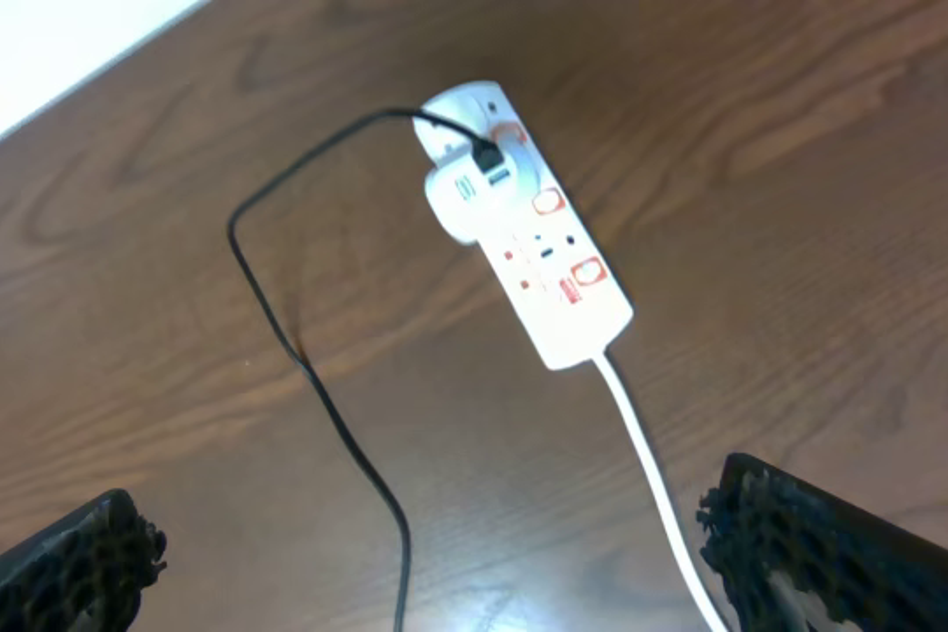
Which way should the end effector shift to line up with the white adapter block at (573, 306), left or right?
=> right
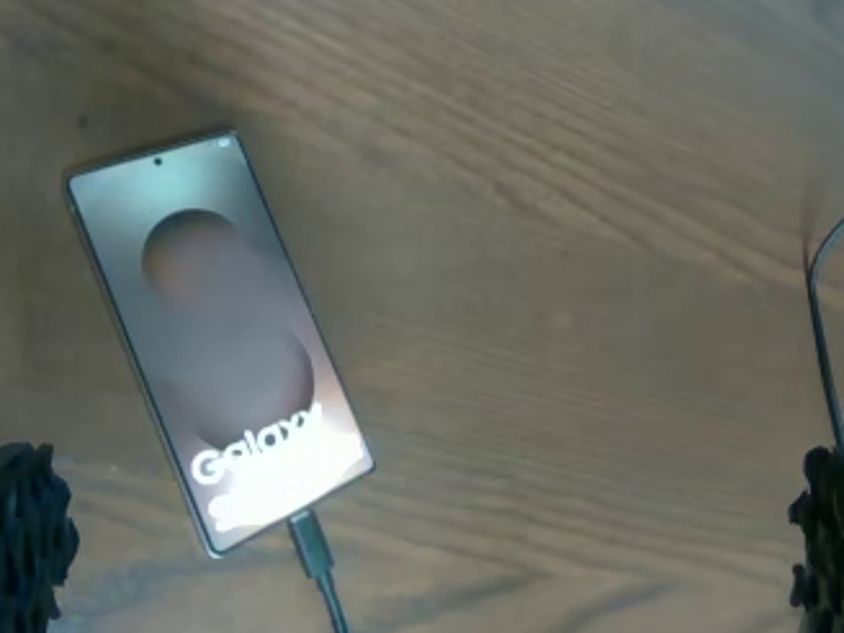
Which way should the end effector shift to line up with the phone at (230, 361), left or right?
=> left
